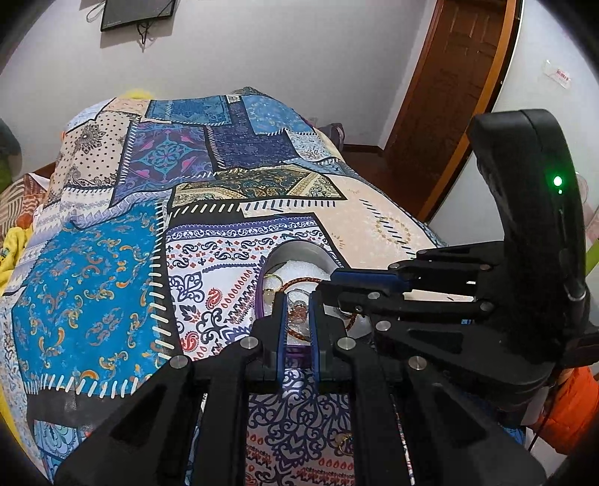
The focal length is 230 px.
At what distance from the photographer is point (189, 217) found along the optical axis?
21.2cm

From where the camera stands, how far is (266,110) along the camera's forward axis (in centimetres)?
60.1

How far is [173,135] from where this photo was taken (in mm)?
420

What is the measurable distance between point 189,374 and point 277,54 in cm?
154.0

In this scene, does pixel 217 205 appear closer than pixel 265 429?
No

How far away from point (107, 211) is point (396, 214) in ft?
1.489

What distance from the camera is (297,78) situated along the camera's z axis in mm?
1239

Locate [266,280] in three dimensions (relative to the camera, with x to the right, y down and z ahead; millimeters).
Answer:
(-25, 29, 165)

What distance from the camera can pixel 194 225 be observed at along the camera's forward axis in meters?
0.207

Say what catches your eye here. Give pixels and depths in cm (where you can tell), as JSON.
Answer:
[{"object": "gold ring", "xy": [340, 444]}, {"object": "wooden door", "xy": [449, 94], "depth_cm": 120.9}, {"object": "small reddish trinket", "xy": [298, 310], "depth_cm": 15.3}]

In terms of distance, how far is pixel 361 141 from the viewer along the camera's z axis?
1.952 m

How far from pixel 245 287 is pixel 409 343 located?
134 mm

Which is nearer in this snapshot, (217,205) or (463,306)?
(463,306)

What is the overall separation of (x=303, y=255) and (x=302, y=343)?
0.081 metres

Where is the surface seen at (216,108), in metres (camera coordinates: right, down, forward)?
(-0.255, -0.400, 0.581)

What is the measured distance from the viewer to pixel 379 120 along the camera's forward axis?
183.7cm

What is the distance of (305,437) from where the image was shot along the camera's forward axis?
0.103 meters

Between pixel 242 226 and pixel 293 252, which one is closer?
pixel 293 252
